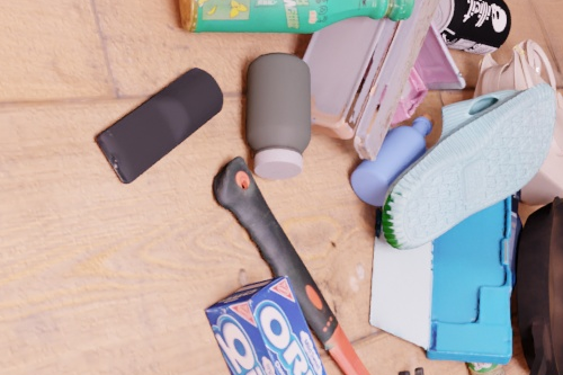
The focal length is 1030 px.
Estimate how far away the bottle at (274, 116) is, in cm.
94.4
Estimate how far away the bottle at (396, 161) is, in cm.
108.9
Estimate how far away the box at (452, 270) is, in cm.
112.4
